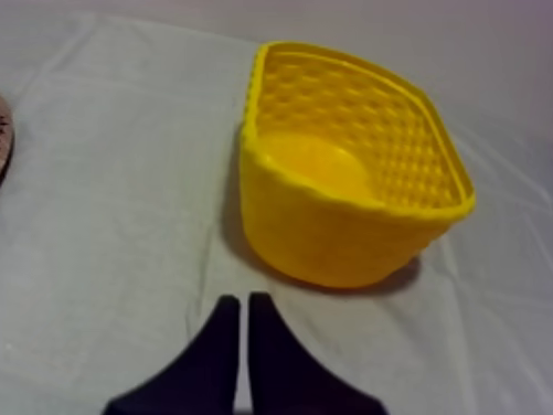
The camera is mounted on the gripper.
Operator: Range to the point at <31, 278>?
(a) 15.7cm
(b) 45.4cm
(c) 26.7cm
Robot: c
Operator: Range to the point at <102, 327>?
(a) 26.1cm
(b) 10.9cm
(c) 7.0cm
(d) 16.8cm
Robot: a
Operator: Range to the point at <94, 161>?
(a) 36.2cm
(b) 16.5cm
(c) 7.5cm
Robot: a
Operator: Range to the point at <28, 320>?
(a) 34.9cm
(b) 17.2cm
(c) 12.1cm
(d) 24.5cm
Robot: d
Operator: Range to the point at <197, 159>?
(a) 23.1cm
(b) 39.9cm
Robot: b
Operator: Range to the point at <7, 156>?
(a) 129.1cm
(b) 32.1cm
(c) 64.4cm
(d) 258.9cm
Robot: b
